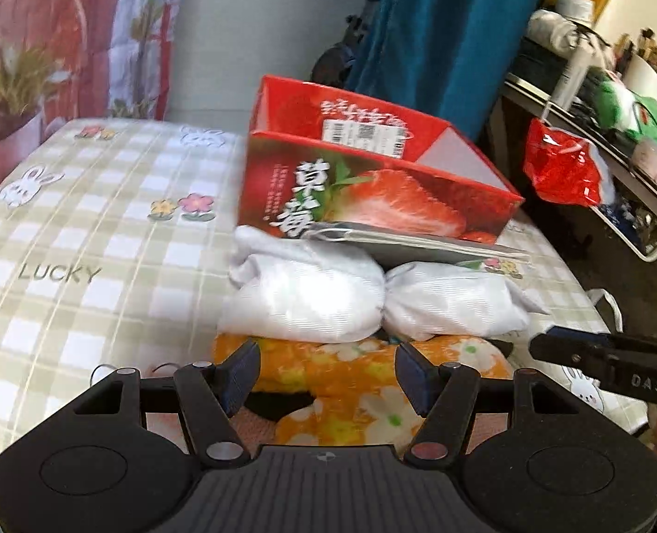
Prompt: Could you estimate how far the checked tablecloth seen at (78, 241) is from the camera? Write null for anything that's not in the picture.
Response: 11.4 in

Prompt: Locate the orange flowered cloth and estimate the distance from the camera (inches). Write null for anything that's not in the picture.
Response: (348, 376), 8.8 in

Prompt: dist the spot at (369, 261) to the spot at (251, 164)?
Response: 5.3 in

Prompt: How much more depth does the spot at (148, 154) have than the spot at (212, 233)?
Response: 3.2 in

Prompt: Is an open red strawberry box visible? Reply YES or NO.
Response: YES

